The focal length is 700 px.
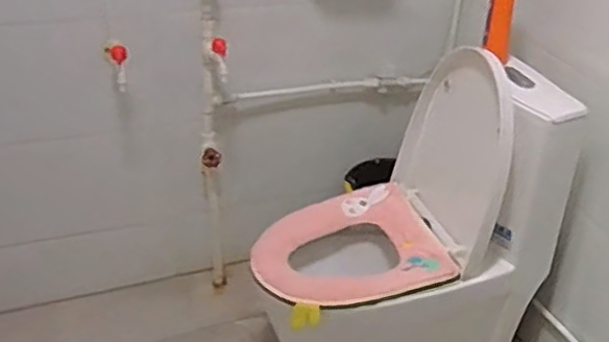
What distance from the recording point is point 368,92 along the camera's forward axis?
1828mm

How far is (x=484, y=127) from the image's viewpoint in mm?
1357

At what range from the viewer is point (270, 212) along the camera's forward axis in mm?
1912

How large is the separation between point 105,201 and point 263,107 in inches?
18.27

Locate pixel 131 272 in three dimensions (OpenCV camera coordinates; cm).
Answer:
(-45.3, 26.9, 188.5)

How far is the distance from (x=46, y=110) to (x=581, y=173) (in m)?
1.22

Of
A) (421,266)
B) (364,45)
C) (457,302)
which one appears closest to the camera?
(421,266)

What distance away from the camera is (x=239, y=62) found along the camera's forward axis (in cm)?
169.4

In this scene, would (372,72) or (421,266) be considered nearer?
(421,266)

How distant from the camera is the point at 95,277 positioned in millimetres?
1861

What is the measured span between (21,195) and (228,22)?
0.65 metres

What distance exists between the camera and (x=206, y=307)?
1.92 meters

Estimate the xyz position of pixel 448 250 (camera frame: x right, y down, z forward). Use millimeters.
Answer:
(313, 173, 1483)

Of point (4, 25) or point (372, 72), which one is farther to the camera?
point (372, 72)

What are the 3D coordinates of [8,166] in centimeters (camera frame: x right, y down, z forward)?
(-67.9, -1.1, 167.4)

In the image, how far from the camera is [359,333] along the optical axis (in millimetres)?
1588

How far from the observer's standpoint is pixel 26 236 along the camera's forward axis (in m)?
1.77

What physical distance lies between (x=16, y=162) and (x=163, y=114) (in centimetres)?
34.8

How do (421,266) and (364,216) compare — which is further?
(364,216)

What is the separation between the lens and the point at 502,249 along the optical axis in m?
1.45

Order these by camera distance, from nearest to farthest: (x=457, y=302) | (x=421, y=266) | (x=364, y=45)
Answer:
(x=421, y=266)
(x=457, y=302)
(x=364, y=45)

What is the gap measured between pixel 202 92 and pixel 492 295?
0.82 metres

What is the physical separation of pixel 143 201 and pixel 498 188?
3.062ft
